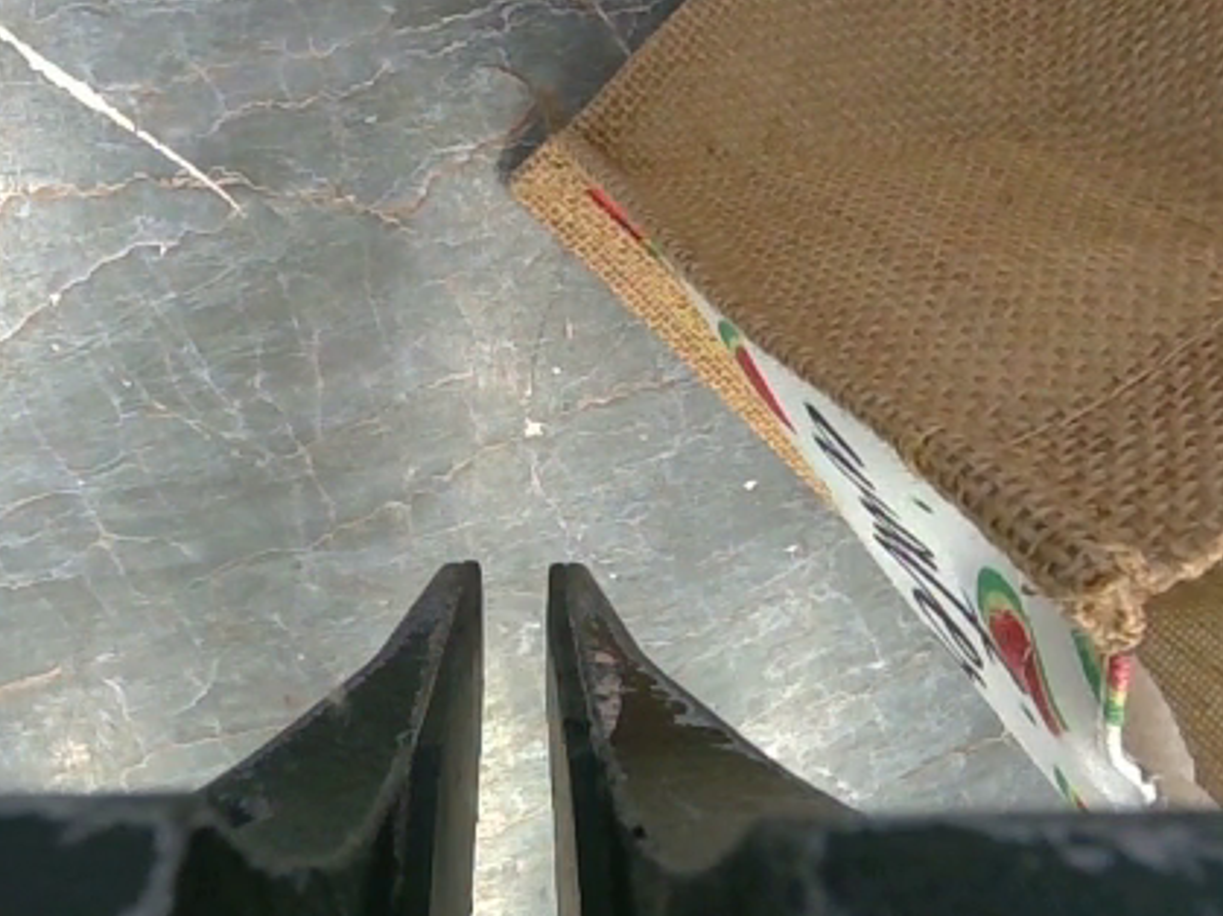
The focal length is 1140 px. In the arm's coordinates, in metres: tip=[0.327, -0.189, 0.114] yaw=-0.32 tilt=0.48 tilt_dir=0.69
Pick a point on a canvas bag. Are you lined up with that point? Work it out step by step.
Canvas bag: pixel (1025, 173)
Spot straight below the gripper: (385, 312)
Error right in the picture ≈ 0.084 m
Error up in the picture ≈ 0.043 m
Picture right, in the arm's axes = (cos(yaw), sin(yaw)) = (cos(-0.32), sin(-0.32)) = (0.949, -0.315)
Picture up, in the arm's axes = (-sin(yaw), cos(yaw)) = (0.315, 0.949)
Move = error right · picture right + error up · picture up = 0.084 · (0.949, -0.315) + 0.043 · (0.315, 0.949) = (0.093, 0.014) m
Target = tip + move = (0.327, -0.189) + (0.093, 0.014) = (0.420, -0.175) m
Length of the move = √(0.093² + 0.014²) = 0.094 m
Lined up (within 0.02 m)? 0.094 ≥ 0.02, so no
